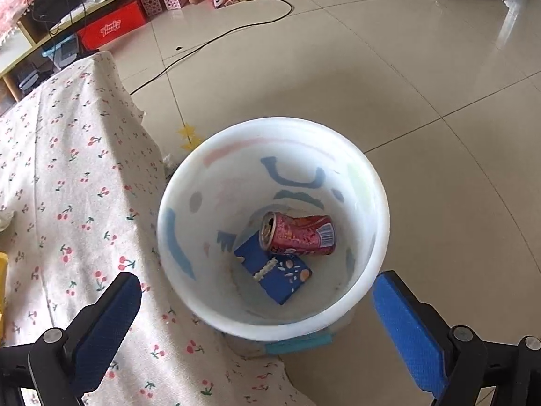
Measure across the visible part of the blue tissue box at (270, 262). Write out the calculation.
True span: about 9.5 cm
Endpoints: (247, 239), (296, 289)
Span in pixels = sqrt((296 - 247)^2 + (289 - 239)^2) = 70 px
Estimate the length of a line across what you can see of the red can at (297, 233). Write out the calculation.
True span: about 4.6 cm
Endpoints: (296, 254), (298, 218)
Span in pixels = sqrt((298 - 296)^2 + (254 - 218)^2) = 36 px
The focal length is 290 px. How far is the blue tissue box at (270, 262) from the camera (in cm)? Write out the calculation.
Depth = focal length * true span / span in pixels = 290 * 9.5 / 70 = 39.4 cm
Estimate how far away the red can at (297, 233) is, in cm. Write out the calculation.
Depth = focal length * true span / span in pixels = 290 * 4.6 / 36 = 37.1 cm
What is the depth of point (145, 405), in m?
0.156
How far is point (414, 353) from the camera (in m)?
0.069
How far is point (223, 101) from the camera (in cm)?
70.3
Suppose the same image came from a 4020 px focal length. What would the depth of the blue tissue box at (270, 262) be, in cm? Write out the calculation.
Depth = focal length * true span / span in pixels = 4020 * 9.5 / 70 = 545.6 cm
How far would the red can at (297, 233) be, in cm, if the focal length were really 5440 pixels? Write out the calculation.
Depth = focal length * true span / span in pixels = 5440 * 4.6 / 36 = 695.1 cm
